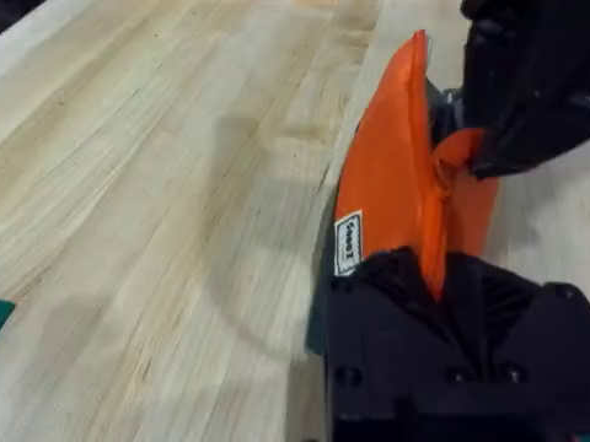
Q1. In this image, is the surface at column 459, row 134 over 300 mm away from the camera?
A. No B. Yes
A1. A. No

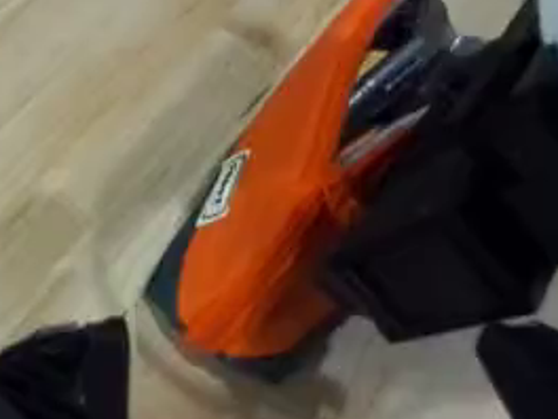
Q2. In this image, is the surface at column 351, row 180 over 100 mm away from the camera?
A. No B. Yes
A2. B. Yes

